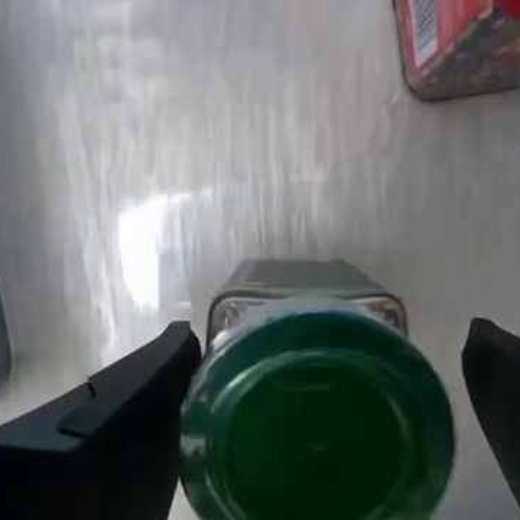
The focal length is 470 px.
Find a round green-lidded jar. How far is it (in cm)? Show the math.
Location: (317, 419)
Opposite edges: (182, 408), (449, 408)
Span in pixels = 449 − 182 = 267 px
True span ≈ 3.8 cm
Distance = focal length × true span ÷ span in pixels = 470 × 3.8 ÷ 267 = 6.7 cm
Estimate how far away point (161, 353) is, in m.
0.087
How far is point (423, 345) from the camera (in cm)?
17.9
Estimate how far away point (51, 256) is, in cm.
17.2
